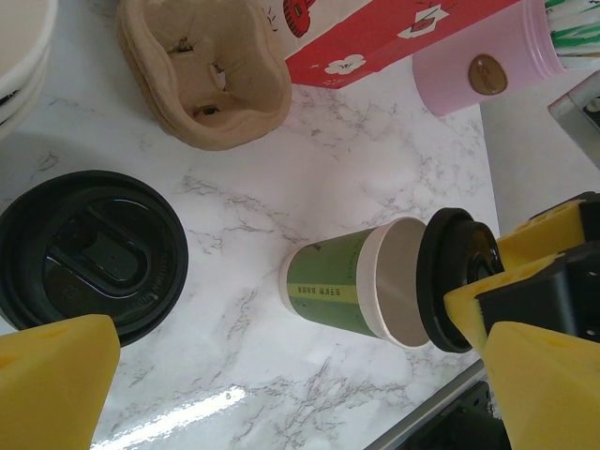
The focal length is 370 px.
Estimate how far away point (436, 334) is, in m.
0.201
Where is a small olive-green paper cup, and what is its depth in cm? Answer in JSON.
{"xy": [351, 281], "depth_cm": 23.2}
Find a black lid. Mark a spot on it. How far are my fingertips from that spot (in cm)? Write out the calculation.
Where the fingertips would meet: at (302, 337), depth ≈ 9.5 cm
Black lid: at (459, 253), depth ≈ 20.2 cm
Forward = object depth − fingertip depth = 20.2 − 9.5 = 10.7 cm
Right of the fingertips ≈ 8.8 cm
Down from the fingertips ≈ -1.3 cm
Straight-line distance = √(forward² + right² + down²) = √(10.7² + 8.8² + (-1.3)²) = 13.9 cm
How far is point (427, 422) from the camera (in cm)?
42.1
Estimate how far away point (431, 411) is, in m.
0.430
